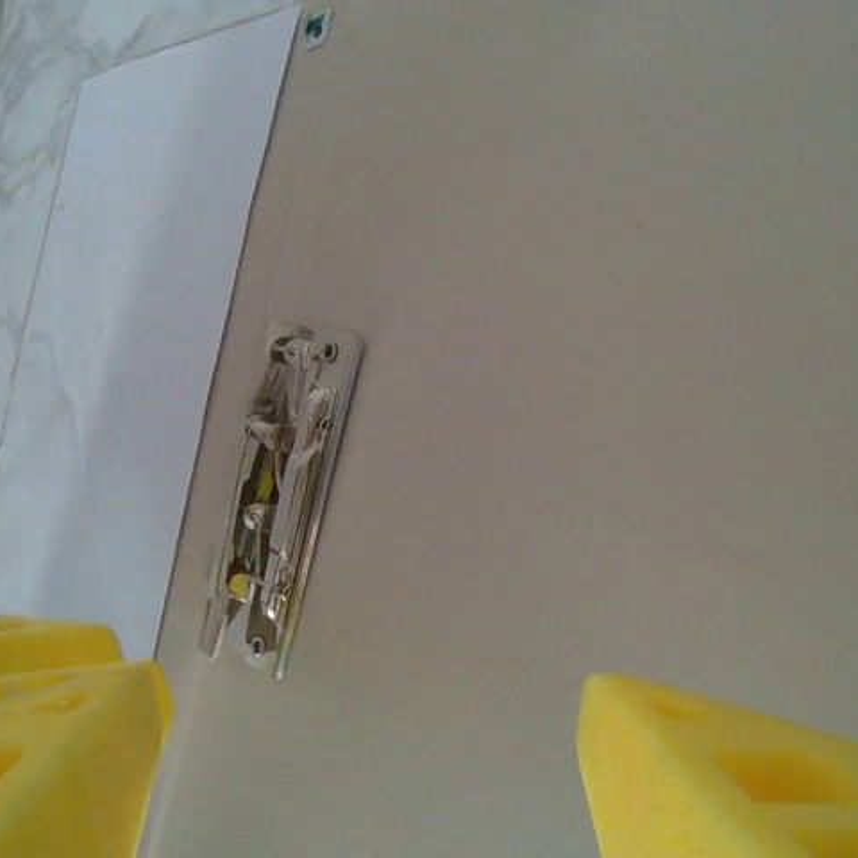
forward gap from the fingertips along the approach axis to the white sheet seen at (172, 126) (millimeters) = 248
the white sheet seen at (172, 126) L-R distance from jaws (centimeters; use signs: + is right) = -8
